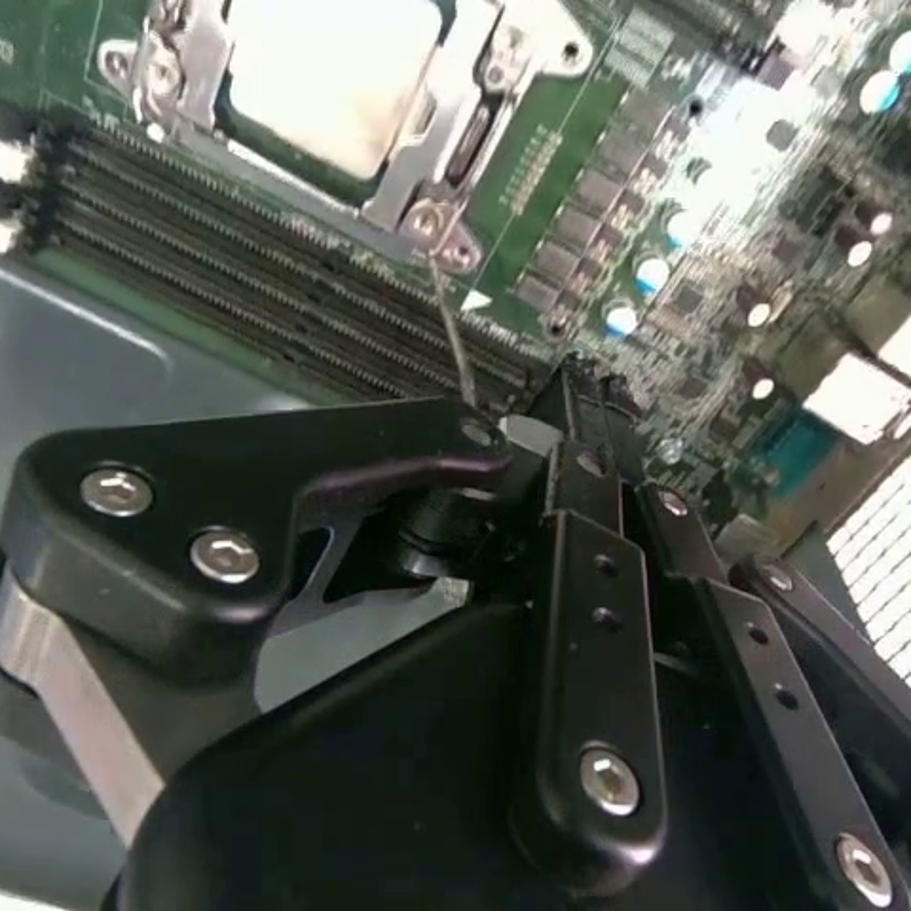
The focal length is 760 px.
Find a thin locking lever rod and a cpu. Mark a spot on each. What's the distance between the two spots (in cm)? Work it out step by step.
Thin locking lever rod: pixel (450, 323), depth ≈ 20.9 cm
Cpu: pixel (336, 78), depth ≈ 17.3 cm
Difference across the image ≈ 5.5 cm
Depth difference = 20.9 - 17.3 = 3.6 cm
Distance = √(difference across the image² + depth difference²) = √(5.5² + 3.6²) = 6.6 cm
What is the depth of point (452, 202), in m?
0.189
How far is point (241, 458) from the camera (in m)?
0.083
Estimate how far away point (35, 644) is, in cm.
7.0
